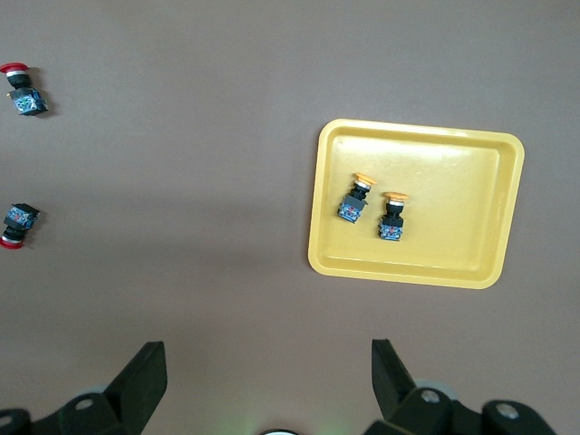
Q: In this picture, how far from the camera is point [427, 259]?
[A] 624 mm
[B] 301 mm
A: [A] 624 mm
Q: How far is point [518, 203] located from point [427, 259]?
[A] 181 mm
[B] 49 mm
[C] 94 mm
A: [A] 181 mm
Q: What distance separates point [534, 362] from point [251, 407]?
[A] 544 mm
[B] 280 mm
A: [A] 544 mm
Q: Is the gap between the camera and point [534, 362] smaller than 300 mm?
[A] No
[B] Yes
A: [A] No
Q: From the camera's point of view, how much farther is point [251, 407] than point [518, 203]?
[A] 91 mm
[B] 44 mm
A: [A] 91 mm
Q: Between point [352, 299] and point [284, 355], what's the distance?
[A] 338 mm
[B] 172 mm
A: [B] 172 mm
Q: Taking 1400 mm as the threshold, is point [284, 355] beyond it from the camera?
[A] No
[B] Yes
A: [A] No
